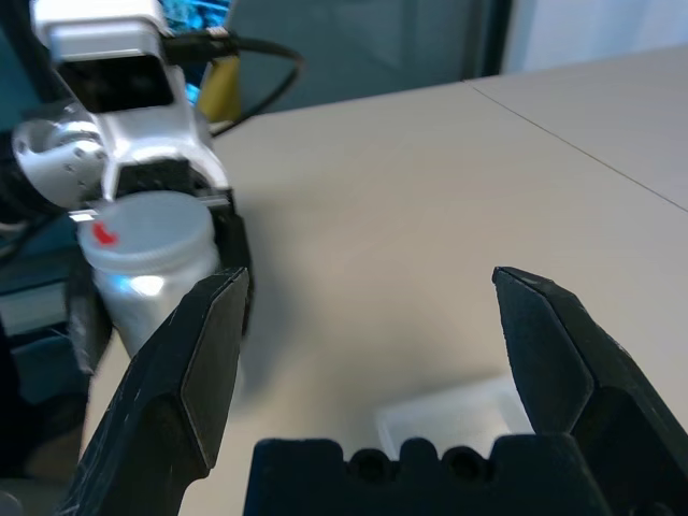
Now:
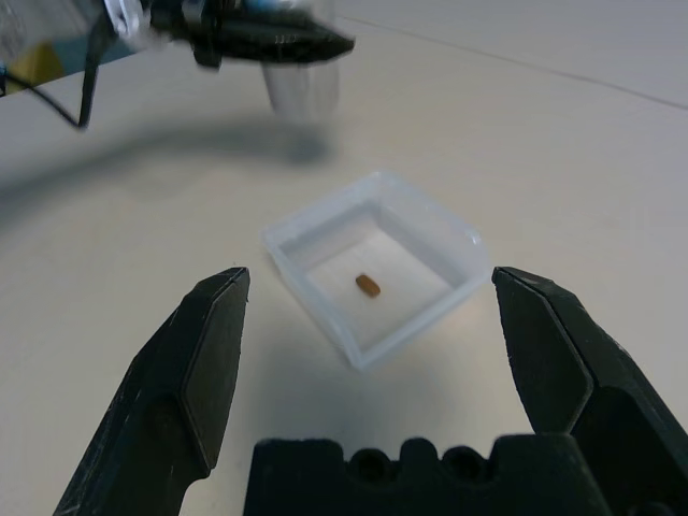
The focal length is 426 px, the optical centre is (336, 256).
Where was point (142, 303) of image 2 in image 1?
[228, 428]
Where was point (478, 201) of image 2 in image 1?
hidden
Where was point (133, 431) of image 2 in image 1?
on the gripper
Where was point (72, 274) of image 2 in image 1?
hidden
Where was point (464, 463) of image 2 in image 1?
on the gripper
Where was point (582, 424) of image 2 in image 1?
on the gripper
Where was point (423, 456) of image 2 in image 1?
on the gripper
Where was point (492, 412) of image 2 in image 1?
out of view
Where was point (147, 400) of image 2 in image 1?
on the gripper
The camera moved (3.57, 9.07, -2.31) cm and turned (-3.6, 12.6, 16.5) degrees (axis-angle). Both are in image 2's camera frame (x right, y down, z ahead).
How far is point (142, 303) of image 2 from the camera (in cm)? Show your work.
In image 1: (228, 428)
Lens distortion: small
Corrected for the turn = (228, 428) rotated by (3.6, -12.6, -16.5) degrees = (181, 447)
Shift in y = 447 − 303 = 144 px
Pixels from centre = 447 − 256 = 191 px
Depth = (focal length × move down − pixels from centre × move ahead) ÷ shift = (426 × 9.07 − 191 × (-2.31)) ÷ 144 = (3863.82 − (-441.21)) ÷ 144 = 4305.03 ÷ 144 = 29.9 cm
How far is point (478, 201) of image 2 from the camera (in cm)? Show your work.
In image 1: hidden, so can't triangulate
Depth by eye ≈ 32.1 cm
